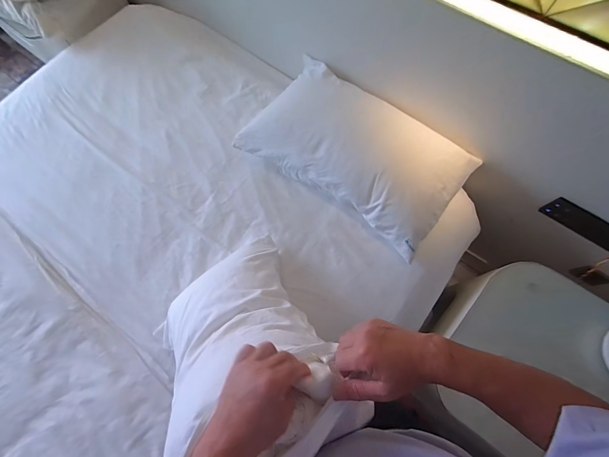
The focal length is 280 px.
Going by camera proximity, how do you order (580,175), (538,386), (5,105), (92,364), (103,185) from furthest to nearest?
(5,105) > (103,185) > (580,175) > (92,364) > (538,386)

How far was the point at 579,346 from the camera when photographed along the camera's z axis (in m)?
1.002

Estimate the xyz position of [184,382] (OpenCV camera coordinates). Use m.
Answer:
(-0.230, 0.295, 0.541)

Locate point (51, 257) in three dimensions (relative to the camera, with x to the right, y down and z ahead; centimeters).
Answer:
(-85.1, 9.7, 95.0)

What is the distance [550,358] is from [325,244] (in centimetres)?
103.2

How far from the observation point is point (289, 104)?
3.204ft

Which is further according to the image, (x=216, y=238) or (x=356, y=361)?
(x=216, y=238)

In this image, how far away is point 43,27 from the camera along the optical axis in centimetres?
123.2

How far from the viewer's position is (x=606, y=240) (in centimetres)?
88.6

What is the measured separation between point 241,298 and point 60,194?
2.945ft

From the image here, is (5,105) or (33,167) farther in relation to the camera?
(5,105)

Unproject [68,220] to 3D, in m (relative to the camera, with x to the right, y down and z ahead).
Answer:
(-0.847, -0.028, 1.010)

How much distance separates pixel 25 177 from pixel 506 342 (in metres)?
2.029

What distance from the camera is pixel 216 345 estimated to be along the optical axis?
537mm

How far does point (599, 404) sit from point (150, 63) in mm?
1665

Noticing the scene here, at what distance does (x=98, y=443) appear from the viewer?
742mm

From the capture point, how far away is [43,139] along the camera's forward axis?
3.680ft

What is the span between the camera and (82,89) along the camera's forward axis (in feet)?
3.934

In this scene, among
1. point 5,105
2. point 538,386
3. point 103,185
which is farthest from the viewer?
point 5,105

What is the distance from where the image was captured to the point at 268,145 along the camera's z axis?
1004mm

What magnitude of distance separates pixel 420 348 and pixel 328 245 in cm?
60.7

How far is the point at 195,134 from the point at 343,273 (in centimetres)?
78.7

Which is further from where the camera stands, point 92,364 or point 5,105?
point 5,105
